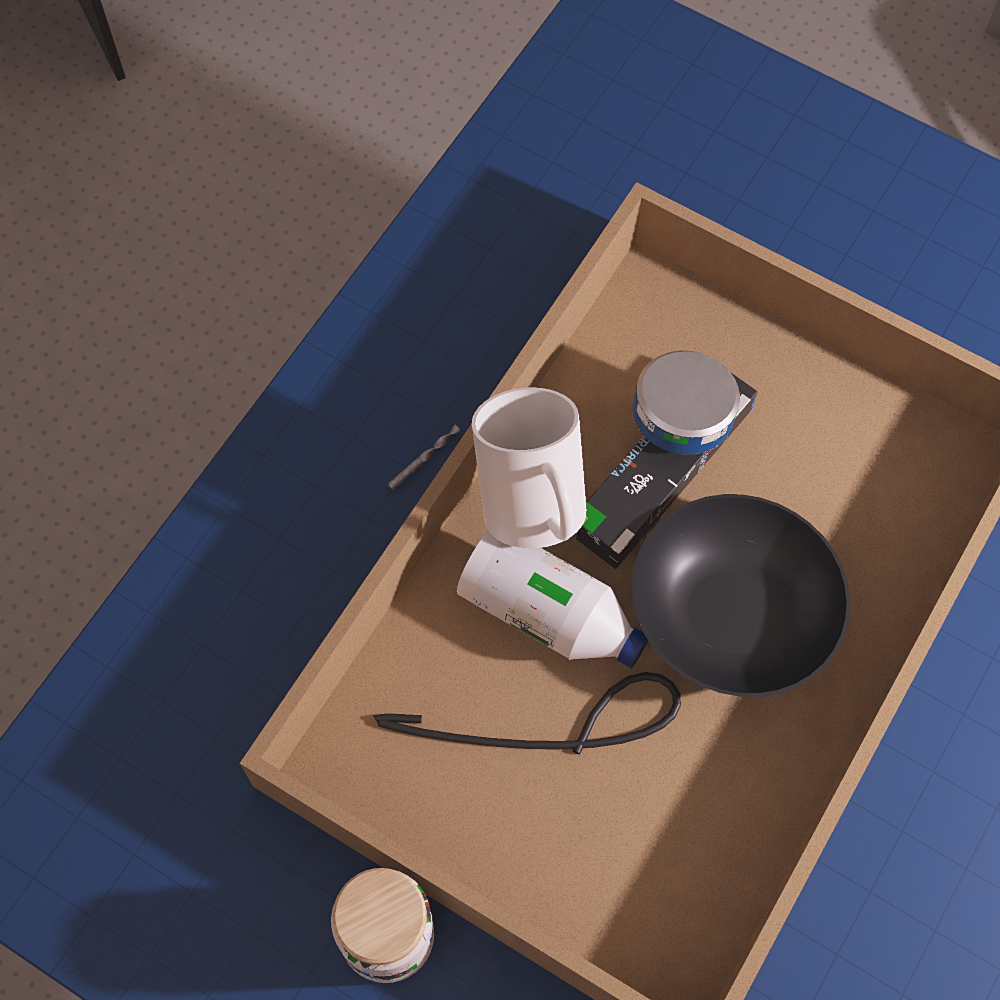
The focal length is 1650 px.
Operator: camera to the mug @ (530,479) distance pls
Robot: 1.25 m.
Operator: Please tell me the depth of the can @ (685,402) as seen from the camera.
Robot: 1.34 m.
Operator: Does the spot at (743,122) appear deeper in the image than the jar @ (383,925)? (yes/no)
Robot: Yes.
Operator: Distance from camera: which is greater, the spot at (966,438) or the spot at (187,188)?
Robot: The spot at (187,188).
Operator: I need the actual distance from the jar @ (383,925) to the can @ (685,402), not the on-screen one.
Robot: 0.48 m.
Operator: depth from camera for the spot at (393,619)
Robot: 1.35 m.
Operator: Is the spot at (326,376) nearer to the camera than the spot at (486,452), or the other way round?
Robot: The spot at (486,452).
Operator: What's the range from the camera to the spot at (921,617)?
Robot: 1.35 m.
